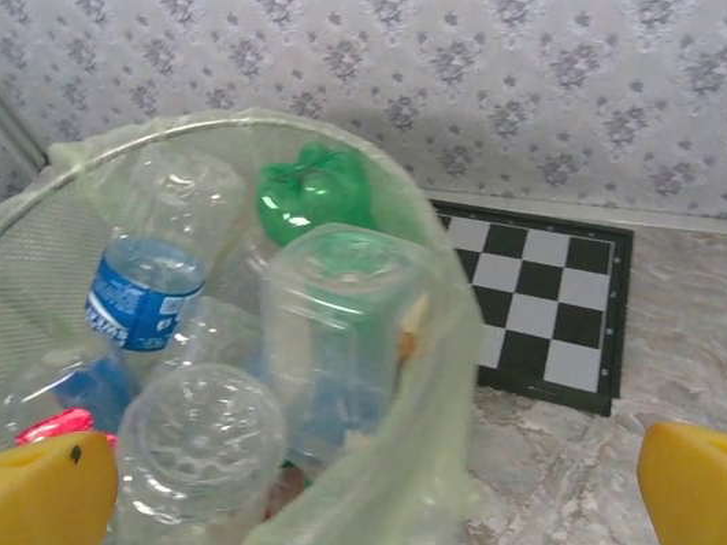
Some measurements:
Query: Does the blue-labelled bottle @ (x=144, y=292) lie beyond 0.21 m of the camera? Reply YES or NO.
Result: YES
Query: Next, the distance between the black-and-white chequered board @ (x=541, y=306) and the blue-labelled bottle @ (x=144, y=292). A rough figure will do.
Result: Roughly 0.34 m
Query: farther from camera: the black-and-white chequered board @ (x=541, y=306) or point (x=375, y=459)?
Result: The black-and-white chequered board @ (x=541, y=306)
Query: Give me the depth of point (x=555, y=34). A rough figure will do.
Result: Roughly 0.47 m
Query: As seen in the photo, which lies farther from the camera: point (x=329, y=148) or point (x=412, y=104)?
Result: Point (x=412, y=104)
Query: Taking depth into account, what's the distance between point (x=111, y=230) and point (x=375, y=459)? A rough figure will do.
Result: Roughly 0.24 m
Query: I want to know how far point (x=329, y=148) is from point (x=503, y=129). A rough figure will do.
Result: Roughly 0.33 m
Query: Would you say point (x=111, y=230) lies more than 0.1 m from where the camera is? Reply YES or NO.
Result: YES
